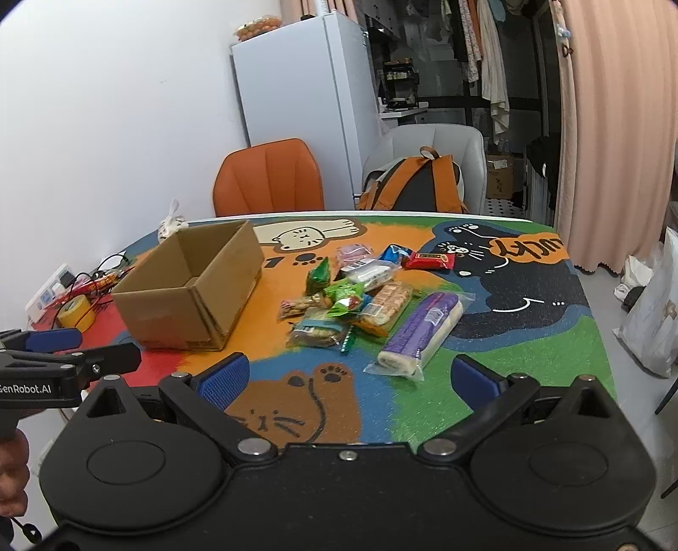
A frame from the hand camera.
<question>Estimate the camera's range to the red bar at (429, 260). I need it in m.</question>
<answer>0.462 meters.</answer>
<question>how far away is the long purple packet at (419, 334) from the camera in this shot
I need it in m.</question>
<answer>0.310 meters.</answer>
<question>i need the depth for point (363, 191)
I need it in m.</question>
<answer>1.094 meters.</answer>
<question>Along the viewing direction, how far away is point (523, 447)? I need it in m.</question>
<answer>0.050 meters.</answer>
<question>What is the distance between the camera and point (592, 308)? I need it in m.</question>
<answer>1.300 meters.</answer>
